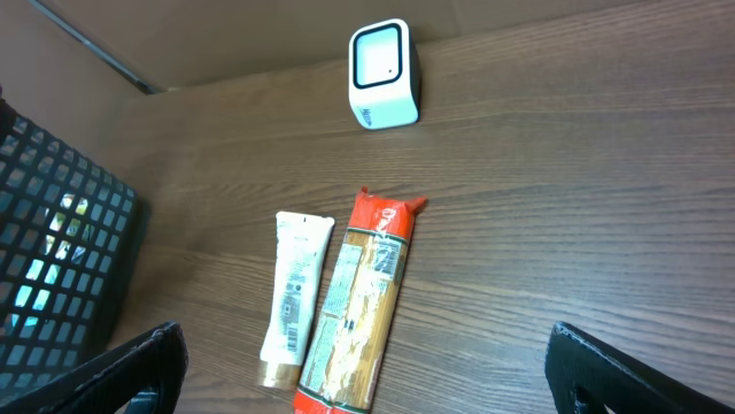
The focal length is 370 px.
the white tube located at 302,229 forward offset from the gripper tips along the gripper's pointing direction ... 34.2 centimetres
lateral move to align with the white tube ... 8.0 centimetres to the left
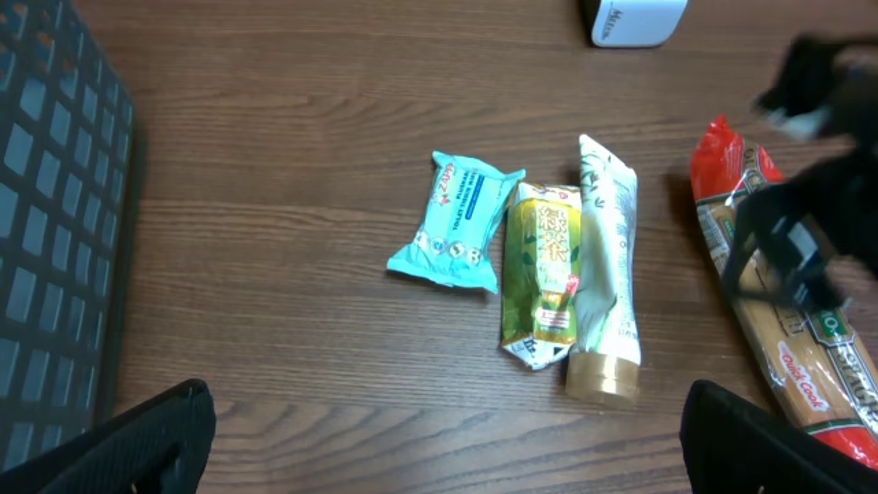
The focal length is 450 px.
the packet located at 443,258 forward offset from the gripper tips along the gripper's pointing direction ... 23.4 centimetres
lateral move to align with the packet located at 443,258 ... 0.2 centimetres to the right
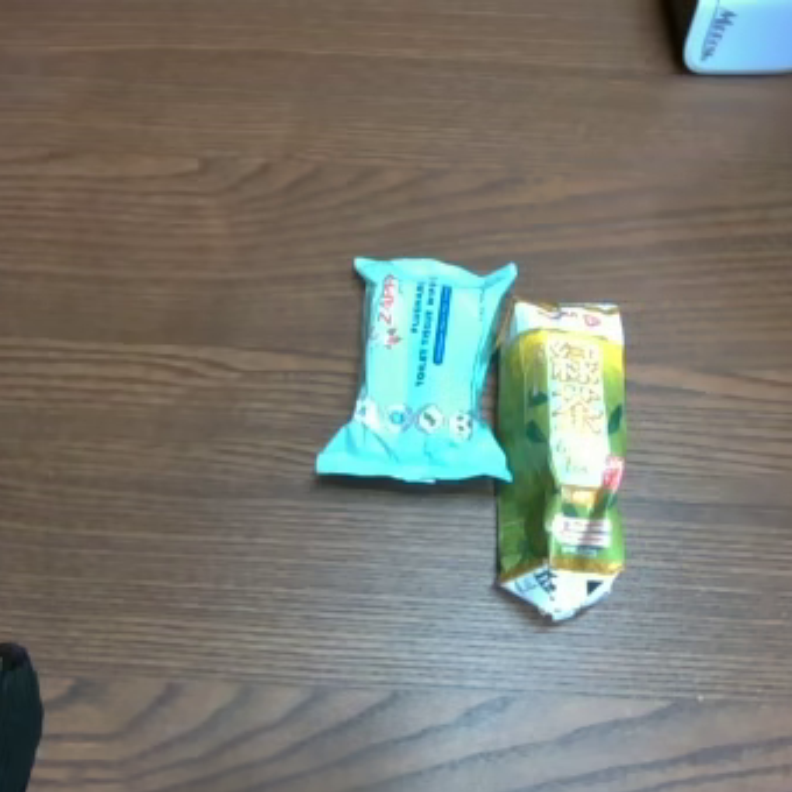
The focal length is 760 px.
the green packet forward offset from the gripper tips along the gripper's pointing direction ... 21.4 centimetres
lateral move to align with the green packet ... 5.9 centimetres to the right
